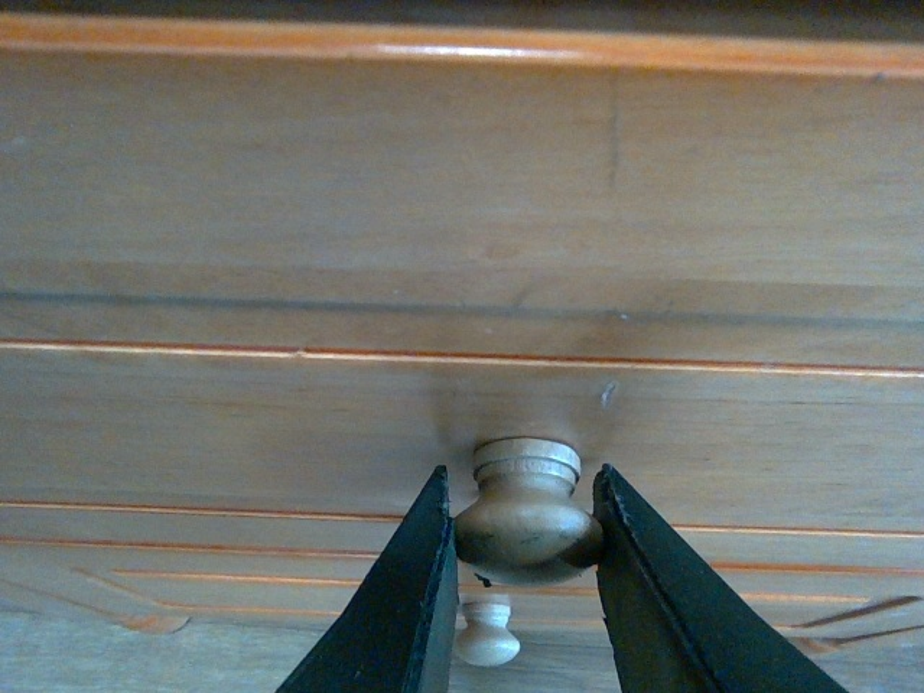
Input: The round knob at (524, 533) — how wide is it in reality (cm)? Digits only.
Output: 1.8
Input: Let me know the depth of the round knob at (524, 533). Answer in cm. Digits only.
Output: 8.1
